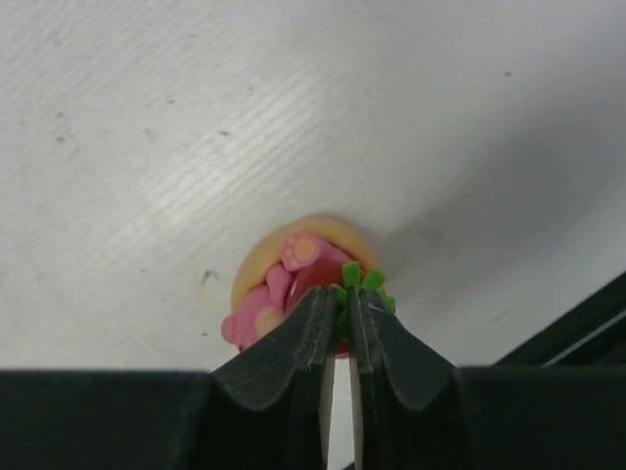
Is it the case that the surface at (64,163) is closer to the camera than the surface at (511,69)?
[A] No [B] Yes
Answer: A
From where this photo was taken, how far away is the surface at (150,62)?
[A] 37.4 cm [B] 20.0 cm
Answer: B
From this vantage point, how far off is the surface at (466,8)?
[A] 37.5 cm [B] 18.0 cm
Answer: B
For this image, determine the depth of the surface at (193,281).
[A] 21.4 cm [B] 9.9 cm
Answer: A
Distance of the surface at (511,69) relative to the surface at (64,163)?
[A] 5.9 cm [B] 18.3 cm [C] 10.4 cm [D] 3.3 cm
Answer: B
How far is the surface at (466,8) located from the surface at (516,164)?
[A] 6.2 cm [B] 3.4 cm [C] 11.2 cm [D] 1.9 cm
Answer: A
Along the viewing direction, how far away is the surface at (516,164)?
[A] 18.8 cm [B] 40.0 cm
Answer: A
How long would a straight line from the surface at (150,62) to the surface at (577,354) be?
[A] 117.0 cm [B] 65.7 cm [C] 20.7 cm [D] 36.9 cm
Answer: C
